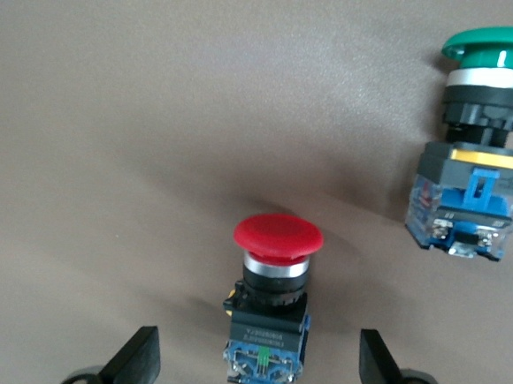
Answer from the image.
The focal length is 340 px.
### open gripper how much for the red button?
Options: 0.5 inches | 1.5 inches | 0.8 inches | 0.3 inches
1.5 inches

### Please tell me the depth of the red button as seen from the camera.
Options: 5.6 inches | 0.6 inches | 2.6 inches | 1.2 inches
5.6 inches

